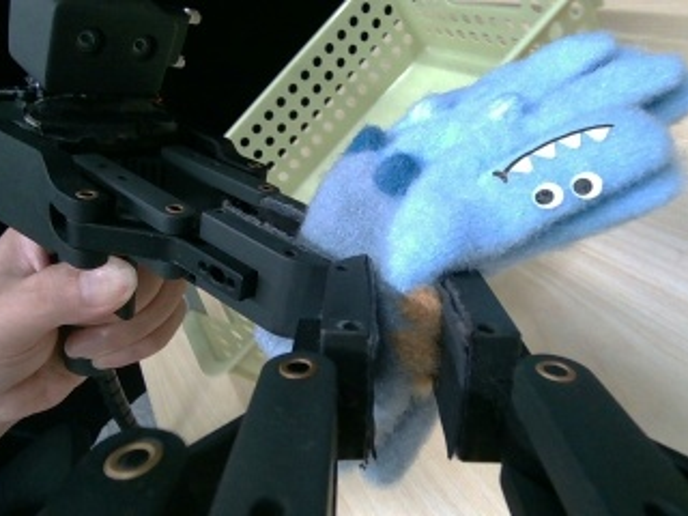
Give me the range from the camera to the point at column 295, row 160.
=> 0.420 metres
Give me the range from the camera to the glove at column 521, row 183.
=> 0.086 metres
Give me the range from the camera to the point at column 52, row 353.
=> 0.186 metres
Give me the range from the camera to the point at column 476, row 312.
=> 0.077 metres
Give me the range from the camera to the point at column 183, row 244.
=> 0.125 metres
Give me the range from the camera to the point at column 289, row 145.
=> 0.409 metres
